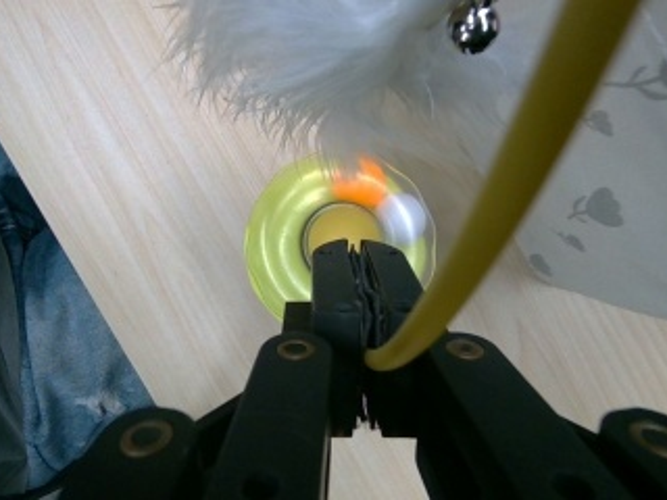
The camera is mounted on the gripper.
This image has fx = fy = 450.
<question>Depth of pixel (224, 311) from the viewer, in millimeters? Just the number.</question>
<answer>317</answer>
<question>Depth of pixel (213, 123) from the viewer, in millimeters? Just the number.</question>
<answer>308</answer>
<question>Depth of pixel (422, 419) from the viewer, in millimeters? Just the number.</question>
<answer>79</answer>
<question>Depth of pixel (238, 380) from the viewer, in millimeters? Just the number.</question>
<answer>321</answer>
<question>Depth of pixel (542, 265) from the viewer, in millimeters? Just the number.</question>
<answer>302</answer>
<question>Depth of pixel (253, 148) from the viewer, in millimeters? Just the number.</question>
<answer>310</answer>
